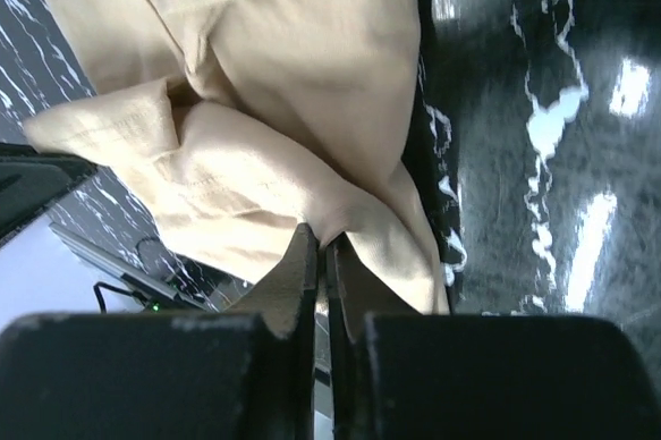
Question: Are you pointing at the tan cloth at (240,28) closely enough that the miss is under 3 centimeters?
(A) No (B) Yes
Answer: (A)

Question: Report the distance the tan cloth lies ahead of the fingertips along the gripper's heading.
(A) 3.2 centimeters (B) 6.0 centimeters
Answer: (B)

